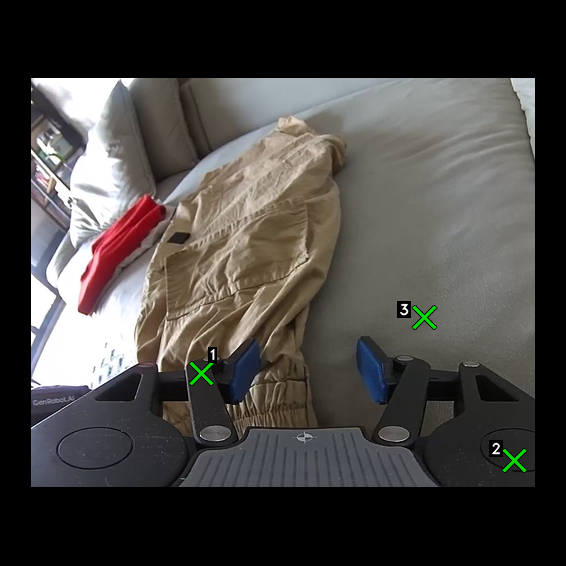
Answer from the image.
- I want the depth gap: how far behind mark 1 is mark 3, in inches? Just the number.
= 2.8
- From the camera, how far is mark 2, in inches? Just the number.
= 1.5
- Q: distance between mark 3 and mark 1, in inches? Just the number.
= 4.9
